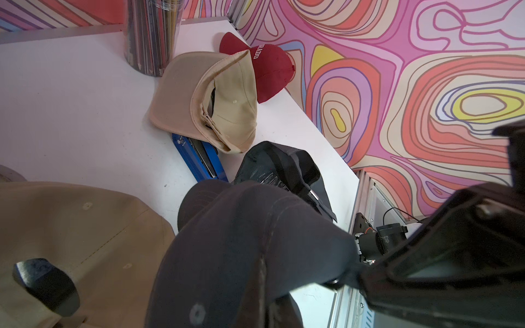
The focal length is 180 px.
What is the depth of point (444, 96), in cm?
49.7
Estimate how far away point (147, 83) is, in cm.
36.8
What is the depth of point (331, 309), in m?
0.389
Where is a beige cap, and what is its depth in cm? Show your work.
Pixel: (199, 72)
Opposite edges: (152, 101), (256, 101)
Apparent size = 256 - 152 = 104 px
Actual size ≈ 21.8 cm
Depth = focal length × actual size / apparent size = 180 × 21.8 / 104 = 37.7 cm
